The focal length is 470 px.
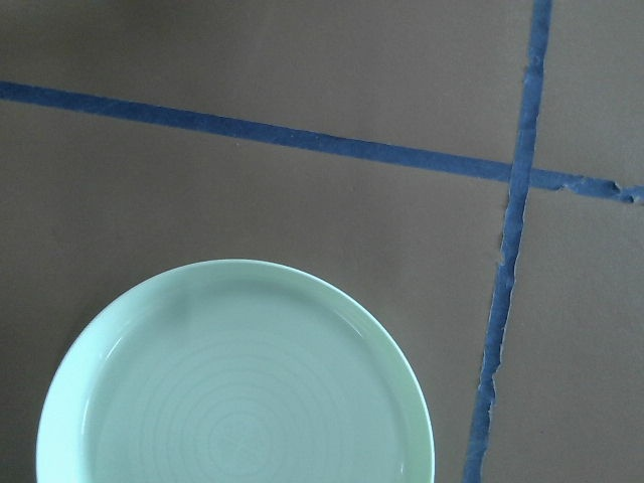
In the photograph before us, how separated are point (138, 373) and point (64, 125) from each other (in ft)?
0.45

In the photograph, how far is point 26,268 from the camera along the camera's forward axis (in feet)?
0.81

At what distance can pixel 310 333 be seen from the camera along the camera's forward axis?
0.23 metres

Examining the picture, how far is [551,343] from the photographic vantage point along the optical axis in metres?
0.24

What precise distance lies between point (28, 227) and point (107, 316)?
71mm

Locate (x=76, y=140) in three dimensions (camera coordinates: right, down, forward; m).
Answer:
(-0.130, -0.055, 0.248)

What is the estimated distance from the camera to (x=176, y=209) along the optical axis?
0.802ft

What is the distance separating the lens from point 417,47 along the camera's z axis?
24.5 centimetres

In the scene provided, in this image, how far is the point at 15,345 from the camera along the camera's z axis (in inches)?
9.60

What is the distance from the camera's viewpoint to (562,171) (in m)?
0.24

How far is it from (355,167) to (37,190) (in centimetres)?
16.8

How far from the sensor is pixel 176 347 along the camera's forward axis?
23.3cm

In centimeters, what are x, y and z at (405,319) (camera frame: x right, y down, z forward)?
(4.2, 3.8, 23.9)

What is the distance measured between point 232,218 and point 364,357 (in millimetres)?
97

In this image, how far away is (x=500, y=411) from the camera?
23.5 centimetres

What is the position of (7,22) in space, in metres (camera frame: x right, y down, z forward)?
(-0.171, -0.120, 0.252)

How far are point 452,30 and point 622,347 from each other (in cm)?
18.4

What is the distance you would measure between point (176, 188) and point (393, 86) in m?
0.13
